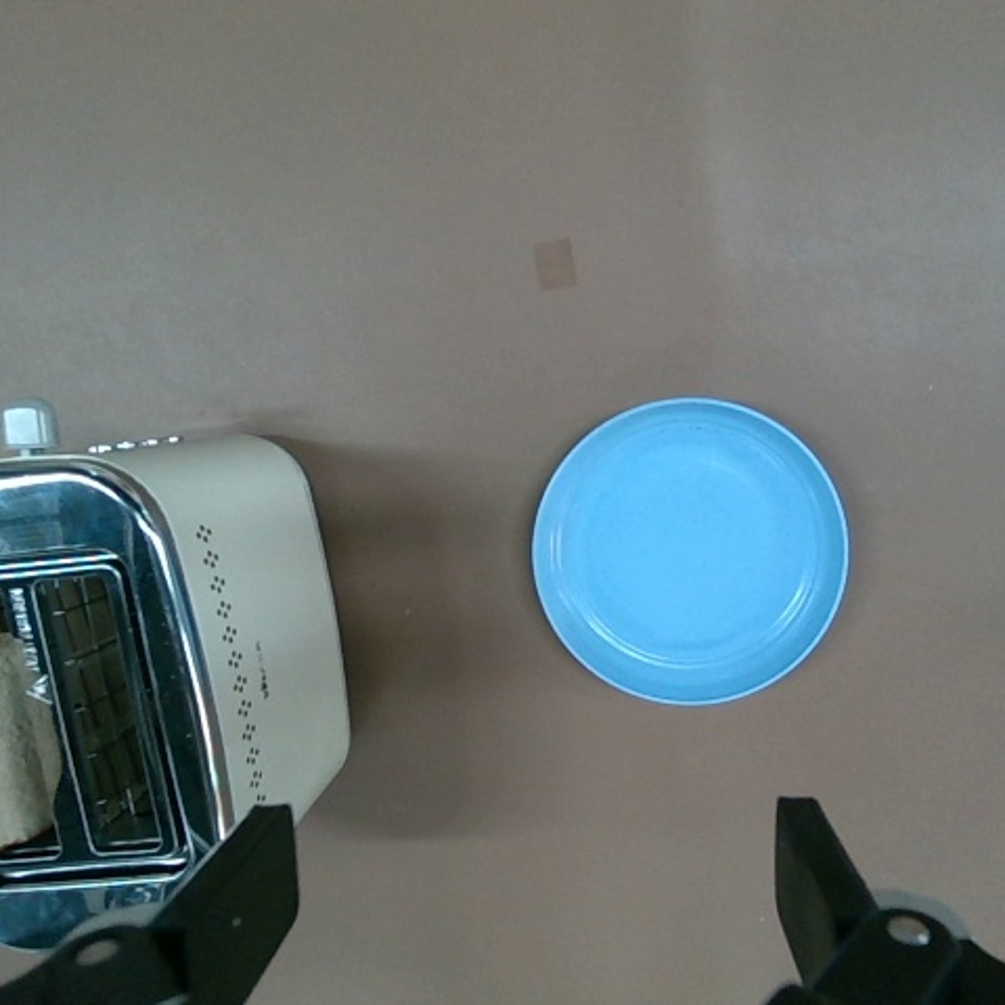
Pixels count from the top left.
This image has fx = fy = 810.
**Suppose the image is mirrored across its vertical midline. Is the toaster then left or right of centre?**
right

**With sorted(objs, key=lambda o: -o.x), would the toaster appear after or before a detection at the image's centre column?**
after

